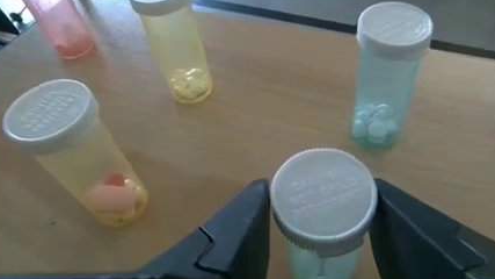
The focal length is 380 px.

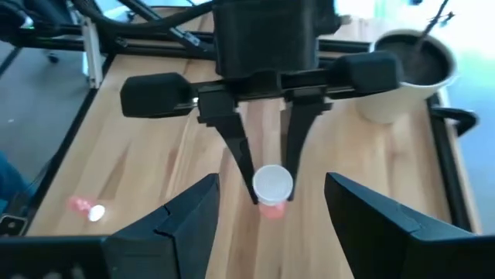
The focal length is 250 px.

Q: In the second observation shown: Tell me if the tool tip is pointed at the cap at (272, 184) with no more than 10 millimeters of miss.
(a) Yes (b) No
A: b
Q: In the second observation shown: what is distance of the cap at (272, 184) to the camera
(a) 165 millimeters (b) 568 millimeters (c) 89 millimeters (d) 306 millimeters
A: a
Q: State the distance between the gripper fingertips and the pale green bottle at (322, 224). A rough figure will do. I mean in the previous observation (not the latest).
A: 23 millimeters
